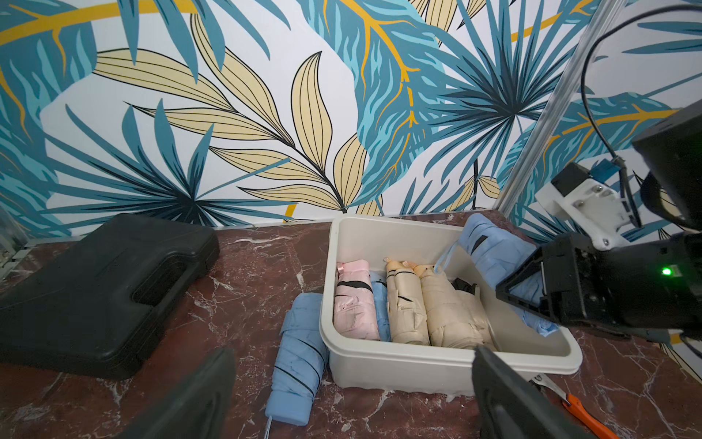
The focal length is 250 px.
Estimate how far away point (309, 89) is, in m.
0.484
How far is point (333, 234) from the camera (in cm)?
36.7
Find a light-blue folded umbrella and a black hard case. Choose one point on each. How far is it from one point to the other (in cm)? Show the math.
Light-blue folded umbrella: at (494, 247), depth ≈ 30.9 cm
Black hard case: at (102, 296), depth ≈ 32.9 cm
Difference in the image plane ≈ 51.7 cm
Depth difference = 32.9 - 30.9 = 2.0 cm
Straight-line distance = √(difference in the image plane² + depth difference²) = √(51.7² + 2.0²) = 51.7 cm
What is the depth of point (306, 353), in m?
0.337
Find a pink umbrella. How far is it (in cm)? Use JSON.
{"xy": [355, 307], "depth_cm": 35.6}
